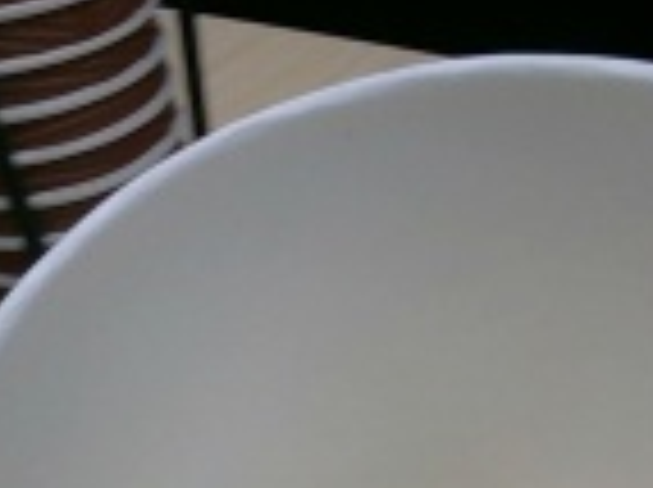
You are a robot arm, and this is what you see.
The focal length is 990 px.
Prompt: What is the depth value of the surface at (248, 462) (centimetres)? Leave out the unit.
Response: 9.7

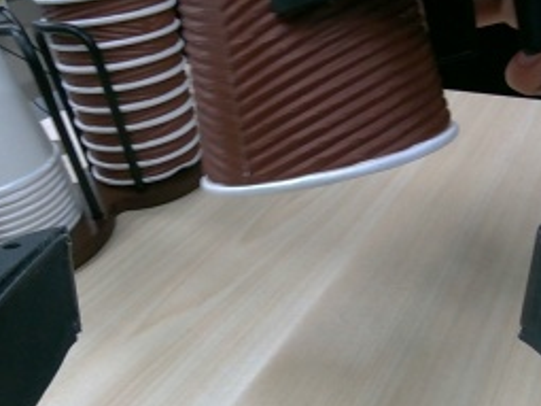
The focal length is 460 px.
Prompt: What is the depth value of the surface at (329, 73) (centimetres)? Leave out the unit.
Response: 12.4

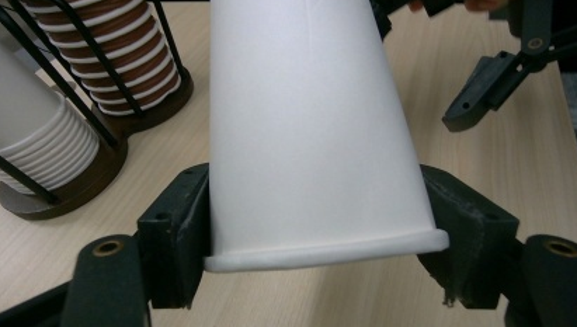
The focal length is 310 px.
Prompt: What is the depth value of the surface at (152, 243) (centimetres)? Leave out the unit.
Response: 6.4

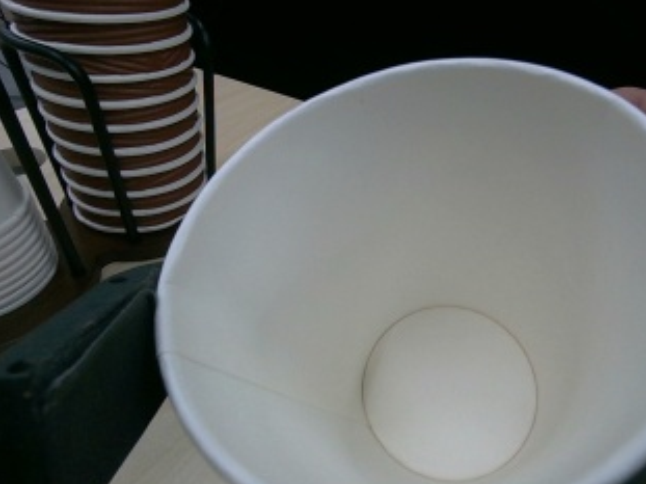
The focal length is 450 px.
Prompt: What is the depth value of the surface at (364, 167) (centimetres)? Leave out the unit.
Response: 11.5

